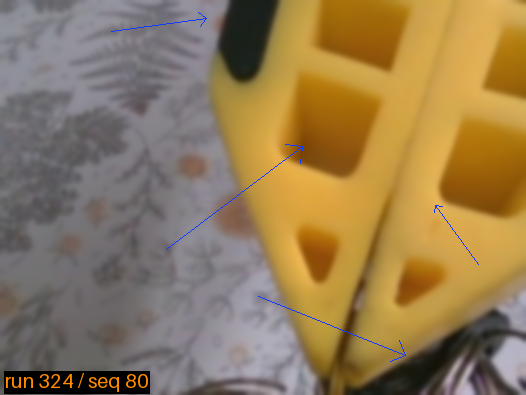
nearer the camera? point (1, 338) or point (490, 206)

point (490, 206)

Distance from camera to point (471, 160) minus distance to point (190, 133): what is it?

around -34.9 centimetres

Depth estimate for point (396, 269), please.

around 6.5 centimetres

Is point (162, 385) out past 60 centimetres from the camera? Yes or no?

no

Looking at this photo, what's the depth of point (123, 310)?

around 32.1 centimetres

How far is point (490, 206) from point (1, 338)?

around 29.6 centimetres

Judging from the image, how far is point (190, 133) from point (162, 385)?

around 18.7 centimetres

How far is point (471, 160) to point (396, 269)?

around 1.7 centimetres

